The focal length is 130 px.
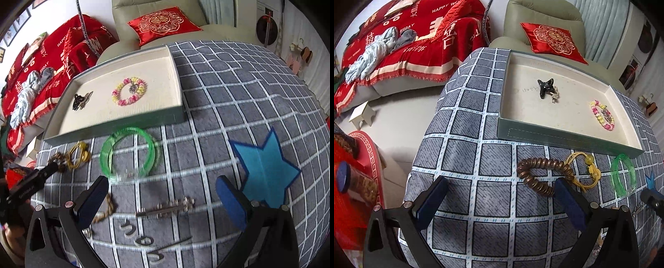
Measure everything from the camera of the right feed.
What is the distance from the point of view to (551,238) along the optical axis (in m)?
0.092

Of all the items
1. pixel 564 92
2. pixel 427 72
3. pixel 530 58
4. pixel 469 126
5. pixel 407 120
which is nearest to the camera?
pixel 469 126

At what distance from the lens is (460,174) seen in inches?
4.76

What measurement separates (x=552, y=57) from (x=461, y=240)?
32.24 inches

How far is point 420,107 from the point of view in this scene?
893mm

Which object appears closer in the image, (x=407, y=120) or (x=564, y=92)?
(x=564, y=92)

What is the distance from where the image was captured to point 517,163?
133 millimetres

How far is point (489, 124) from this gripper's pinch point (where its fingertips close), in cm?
6.4

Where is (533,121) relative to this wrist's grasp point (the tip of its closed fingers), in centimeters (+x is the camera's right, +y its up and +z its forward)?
(4.2, 6.0, 3.1)

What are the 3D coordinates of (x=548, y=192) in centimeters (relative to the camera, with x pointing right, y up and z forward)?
(4.7, -5.0, 11.1)

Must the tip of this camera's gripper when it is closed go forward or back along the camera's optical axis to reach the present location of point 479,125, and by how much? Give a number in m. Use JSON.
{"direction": "forward", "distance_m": 0.025}

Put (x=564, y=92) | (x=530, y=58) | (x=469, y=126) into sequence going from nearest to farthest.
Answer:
(x=469, y=126) < (x=564, y=92) < (x=530, y=58)

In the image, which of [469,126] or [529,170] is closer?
[529,170]

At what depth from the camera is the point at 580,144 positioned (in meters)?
0.133

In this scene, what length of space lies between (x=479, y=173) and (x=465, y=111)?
8.3 cm

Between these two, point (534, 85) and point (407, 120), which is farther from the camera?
point (407, 120)

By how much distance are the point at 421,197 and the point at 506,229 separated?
80 mm

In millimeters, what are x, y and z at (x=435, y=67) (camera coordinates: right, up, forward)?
(-403, 456, 622)

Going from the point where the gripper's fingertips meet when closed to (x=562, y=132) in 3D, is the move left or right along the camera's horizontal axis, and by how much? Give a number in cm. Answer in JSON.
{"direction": "right", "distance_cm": 6.3}

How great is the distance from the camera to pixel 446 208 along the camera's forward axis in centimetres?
10.2

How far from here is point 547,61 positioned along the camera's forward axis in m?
0.232

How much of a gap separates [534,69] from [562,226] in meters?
0.289

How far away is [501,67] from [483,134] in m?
0.172

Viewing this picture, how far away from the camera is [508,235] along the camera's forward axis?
9.6 centimetres

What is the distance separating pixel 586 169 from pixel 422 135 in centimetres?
93.1

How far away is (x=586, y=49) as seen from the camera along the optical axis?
0.795 m

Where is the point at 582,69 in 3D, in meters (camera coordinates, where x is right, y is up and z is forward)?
(0.482, 0.419, 0.543)
